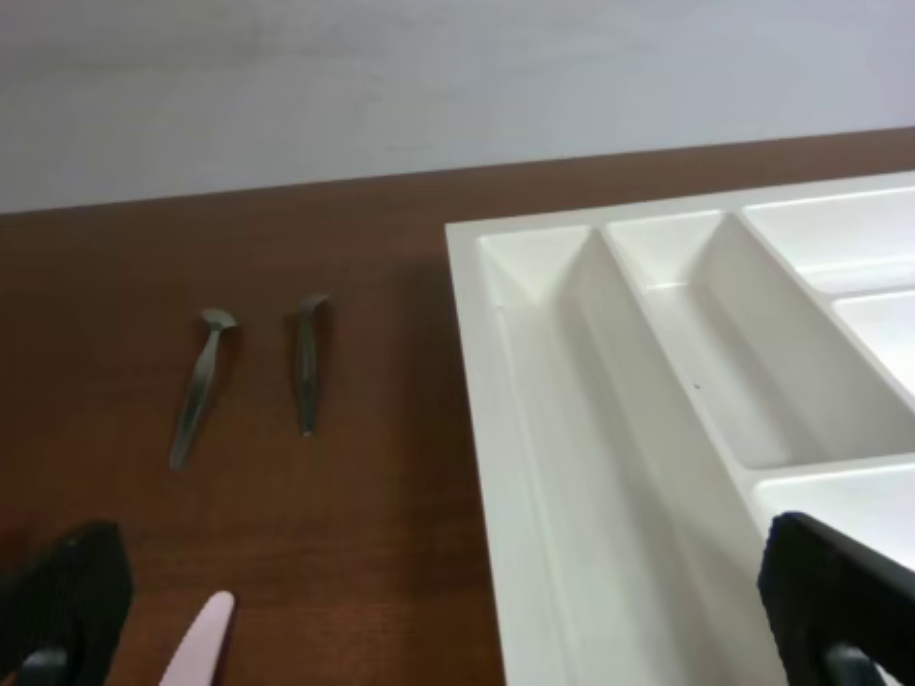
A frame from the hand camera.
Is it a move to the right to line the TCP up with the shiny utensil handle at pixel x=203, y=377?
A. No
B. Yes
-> A. No
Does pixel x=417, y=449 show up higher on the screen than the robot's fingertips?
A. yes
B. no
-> A. yes
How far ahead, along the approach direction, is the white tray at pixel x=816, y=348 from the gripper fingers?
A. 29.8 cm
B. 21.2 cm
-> B. 21.2 cm
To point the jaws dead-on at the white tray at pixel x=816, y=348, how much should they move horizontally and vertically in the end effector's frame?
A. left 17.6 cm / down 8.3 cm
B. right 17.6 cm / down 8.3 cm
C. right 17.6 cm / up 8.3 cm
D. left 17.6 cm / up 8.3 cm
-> B. right 17.6 cm / down 8.3 cm
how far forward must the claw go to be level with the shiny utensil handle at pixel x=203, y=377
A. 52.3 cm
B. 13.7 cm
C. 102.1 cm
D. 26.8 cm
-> D. 26.8 cm
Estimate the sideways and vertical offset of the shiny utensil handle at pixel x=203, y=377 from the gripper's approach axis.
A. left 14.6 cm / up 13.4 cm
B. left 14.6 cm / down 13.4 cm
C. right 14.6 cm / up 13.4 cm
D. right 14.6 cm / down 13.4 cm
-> B. left 14.6 cm / down 13.4 cm
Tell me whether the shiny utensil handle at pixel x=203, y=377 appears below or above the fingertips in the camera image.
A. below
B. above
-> B. above
